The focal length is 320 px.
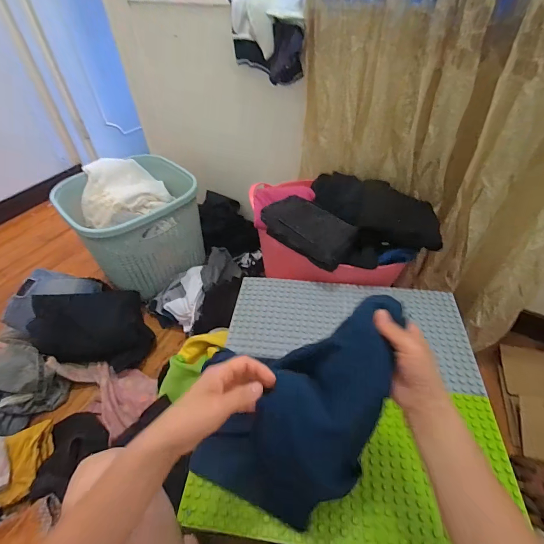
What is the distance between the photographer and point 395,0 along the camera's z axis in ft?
2.116

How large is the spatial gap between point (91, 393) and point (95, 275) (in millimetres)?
476

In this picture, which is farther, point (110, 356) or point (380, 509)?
point (110, 356)

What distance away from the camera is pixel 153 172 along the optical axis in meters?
1.183

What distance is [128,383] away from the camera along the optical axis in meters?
0.891

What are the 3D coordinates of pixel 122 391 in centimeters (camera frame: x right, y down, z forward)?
(-41.0, 32.6, 87.2)

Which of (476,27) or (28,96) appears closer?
(476,27)

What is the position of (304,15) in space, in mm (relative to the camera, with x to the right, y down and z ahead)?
(77, -606, 754)

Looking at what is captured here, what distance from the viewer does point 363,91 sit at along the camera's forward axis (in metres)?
0.812

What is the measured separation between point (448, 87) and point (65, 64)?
1.677 meters

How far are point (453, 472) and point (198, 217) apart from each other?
3.318ft

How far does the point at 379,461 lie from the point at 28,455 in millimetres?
807

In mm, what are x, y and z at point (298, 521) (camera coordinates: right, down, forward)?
(39, 362, 462)

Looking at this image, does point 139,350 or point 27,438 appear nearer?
point 27,438

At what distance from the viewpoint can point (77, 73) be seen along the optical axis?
1.535 meters

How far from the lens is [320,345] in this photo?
41.1 centimetres

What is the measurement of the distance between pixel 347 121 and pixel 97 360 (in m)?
1.002

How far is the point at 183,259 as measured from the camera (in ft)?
3.749

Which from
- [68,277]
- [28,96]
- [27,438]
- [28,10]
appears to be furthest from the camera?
[28,96]

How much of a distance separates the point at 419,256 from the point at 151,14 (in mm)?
1129

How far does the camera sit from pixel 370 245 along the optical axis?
747 mm

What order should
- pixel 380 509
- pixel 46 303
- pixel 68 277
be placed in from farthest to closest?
pixel 68 277
pixel 46 303
pixel 380 509

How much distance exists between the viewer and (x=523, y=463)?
2.602 ft
